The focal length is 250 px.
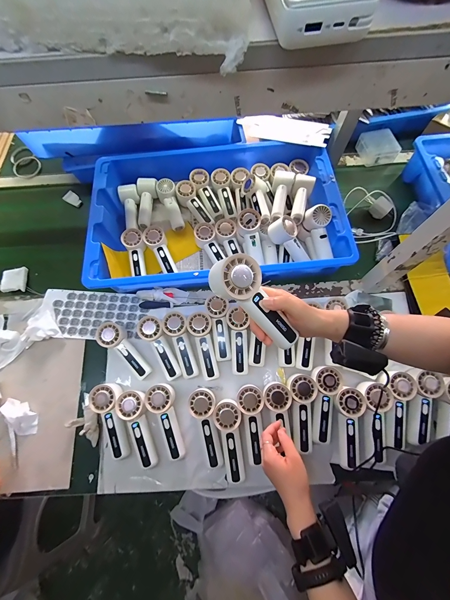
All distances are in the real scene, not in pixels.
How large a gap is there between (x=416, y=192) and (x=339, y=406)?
2.341 feet

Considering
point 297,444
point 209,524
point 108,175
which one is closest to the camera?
point 297,444

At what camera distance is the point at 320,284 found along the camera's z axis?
0.673 meters

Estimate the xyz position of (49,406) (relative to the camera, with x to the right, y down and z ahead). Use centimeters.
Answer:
(-41.7, 25.4, 59.7)

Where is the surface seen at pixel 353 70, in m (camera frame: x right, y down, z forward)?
(0.115, -0.205, 0.224)

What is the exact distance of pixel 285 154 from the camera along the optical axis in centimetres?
74.5

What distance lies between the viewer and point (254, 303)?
1.089 ft

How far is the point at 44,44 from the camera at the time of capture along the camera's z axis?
20.9 centimetres

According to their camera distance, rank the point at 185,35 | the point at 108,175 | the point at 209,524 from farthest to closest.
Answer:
1. the point at 209,524
2. the point at 108,175
3. the point at 185,35

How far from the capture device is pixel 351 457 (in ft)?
1.710

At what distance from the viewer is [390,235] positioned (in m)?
0.700

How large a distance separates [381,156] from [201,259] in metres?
0.675

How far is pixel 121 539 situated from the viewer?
111.6cm

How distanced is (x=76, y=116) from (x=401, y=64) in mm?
311

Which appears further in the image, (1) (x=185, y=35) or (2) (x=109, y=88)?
(2) (x=109, y=88)

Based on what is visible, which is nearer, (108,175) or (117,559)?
(108,175)

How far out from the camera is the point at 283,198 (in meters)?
0.672

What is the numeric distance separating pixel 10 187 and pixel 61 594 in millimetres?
1713

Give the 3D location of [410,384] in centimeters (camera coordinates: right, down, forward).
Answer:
(40.6, 18.5, 54.9)

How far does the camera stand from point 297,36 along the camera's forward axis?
191 millimetres

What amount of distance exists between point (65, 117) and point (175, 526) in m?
1.481

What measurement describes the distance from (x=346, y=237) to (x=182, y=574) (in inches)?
59.20

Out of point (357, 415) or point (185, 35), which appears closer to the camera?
point (185, 35)
